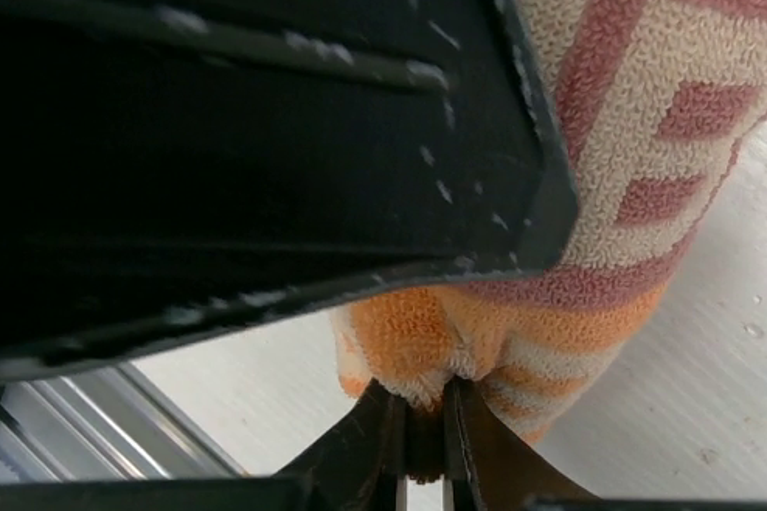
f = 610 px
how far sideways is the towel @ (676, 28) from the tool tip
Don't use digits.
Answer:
right by three centimetres
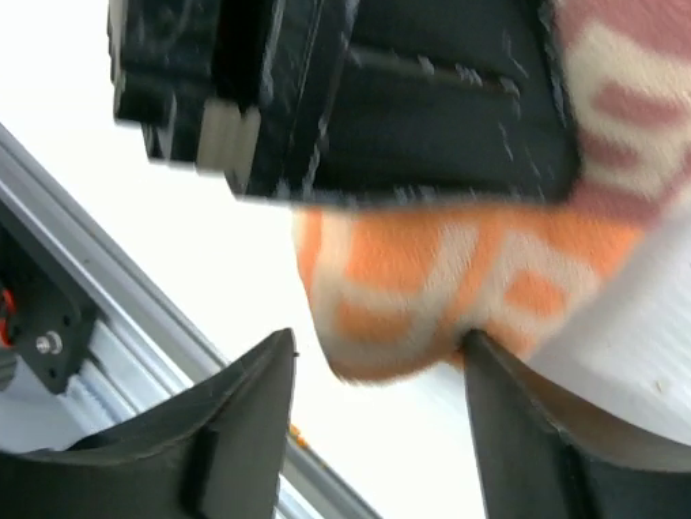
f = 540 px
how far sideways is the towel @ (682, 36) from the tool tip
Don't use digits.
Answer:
right by six centimetres
